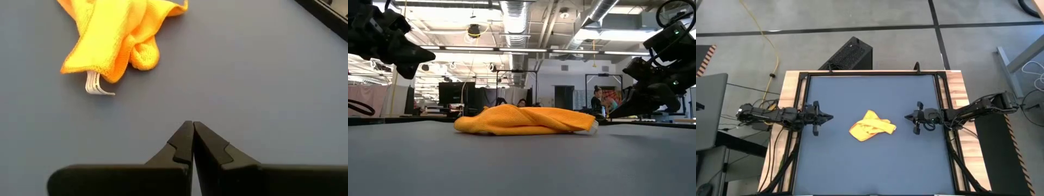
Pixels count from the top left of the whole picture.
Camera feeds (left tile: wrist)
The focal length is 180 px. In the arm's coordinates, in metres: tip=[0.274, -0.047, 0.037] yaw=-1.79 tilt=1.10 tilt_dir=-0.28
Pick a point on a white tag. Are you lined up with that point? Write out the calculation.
White tag: pixel (95, 84)
Spot straight below the gripper: (181, 156)
Error right in the image ~ -0.079 m
Error up in the image ~ 0.054 m
Image right, in the arm's axes = (cos(yaw), sin(yaw)) = (cos(-1.79), sin(-1.79)) = (-0.217, -0.976)
Image up, in the arm's axes = (-sin(yaw), cos(yaw)) = (0.976, -0.217)
Move = error right * image right + error up * image up = -0.079 * (-0.217, -0.976) + 0.054 * (0.976, -0.217) = (0.070, 0.065) m
New position = tip + move = (0.274, -0.047) + (0.070, 0.065) = (0.344, 0.018) m
Distance to move = sqrt(0.070**2 + 0.065**2) = 0.096 m
Lined up (within 0.02 m)? 0.096 >= 0.02, so no
